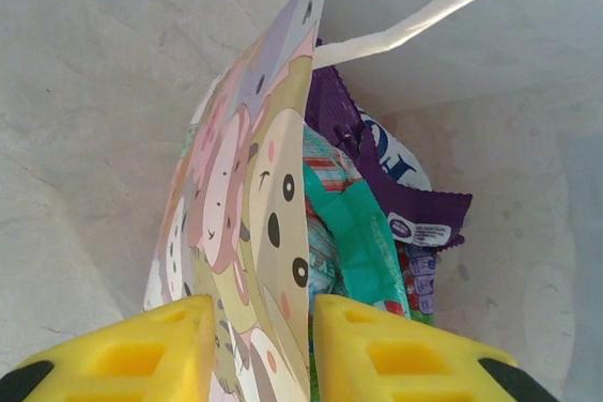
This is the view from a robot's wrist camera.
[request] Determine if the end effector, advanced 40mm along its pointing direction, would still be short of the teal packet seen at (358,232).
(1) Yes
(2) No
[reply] 1
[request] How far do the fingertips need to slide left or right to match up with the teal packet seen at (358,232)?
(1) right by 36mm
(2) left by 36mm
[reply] 1
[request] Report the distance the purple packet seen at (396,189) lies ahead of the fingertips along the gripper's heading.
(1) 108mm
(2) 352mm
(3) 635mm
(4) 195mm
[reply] 1
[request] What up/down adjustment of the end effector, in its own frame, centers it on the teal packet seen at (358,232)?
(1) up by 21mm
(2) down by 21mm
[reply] 2
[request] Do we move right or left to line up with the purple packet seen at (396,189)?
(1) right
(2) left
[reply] 1
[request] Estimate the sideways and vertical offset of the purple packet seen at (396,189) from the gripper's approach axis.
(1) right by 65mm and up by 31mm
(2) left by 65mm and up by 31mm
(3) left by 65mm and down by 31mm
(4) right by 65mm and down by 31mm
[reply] 4
